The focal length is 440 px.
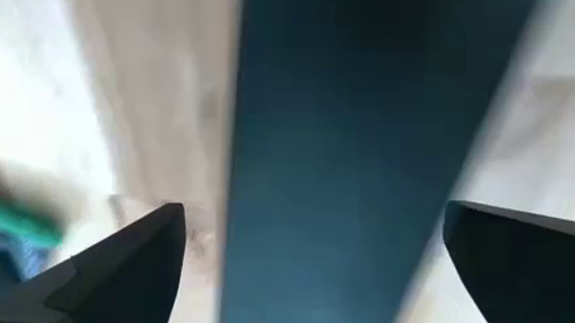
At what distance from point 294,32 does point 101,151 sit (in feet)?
0.288

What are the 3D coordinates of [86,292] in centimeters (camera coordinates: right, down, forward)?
(-2.9, 1.9, 6.3)

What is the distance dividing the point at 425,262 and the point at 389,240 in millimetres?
18

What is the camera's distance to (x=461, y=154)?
144mm

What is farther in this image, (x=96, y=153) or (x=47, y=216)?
(x=47, y=216)

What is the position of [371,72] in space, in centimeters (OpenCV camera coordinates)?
(2.5, -2.6, 13.1)

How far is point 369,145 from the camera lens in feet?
0.479

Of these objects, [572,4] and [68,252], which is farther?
[68,252]

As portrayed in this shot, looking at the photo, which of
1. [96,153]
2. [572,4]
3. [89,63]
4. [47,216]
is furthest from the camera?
[47,216]

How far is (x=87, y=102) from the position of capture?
0.151m

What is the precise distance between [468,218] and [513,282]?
18mm

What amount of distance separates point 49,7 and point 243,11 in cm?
6.2

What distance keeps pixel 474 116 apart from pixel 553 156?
1.17 inches

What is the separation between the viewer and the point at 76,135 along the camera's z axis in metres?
0.160

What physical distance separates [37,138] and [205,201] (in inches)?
2.68

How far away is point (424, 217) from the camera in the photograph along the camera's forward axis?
0.530ft

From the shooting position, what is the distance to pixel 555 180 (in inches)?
5.75

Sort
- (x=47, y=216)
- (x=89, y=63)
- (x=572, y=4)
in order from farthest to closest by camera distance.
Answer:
(x=47, y=216) > (x=89, y=63) > (x=572, y=4)

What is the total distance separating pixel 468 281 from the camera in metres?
0.099

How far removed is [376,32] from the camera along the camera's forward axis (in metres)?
0.124

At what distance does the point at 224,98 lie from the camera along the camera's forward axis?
0.471 ft

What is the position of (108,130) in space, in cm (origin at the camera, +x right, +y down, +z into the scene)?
(-6.5, -1.1, 15.7)

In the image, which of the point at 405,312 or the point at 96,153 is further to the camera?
the point at 405,312
